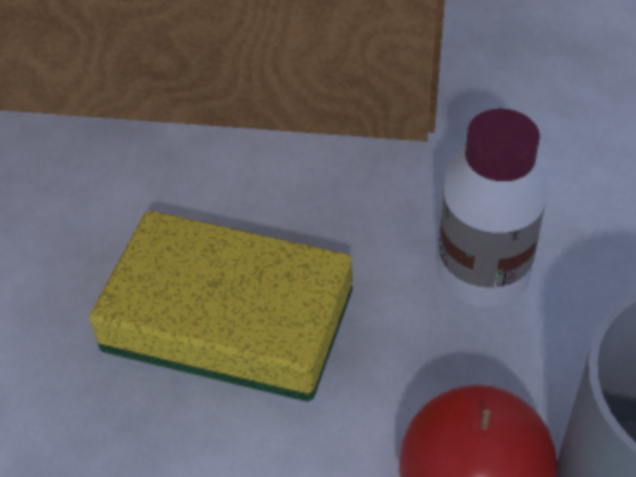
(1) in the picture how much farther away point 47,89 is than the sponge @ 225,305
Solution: 10.2 centimeters
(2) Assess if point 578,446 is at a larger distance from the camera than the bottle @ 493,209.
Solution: No
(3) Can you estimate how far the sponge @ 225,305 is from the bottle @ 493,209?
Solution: 12.2 centimeters
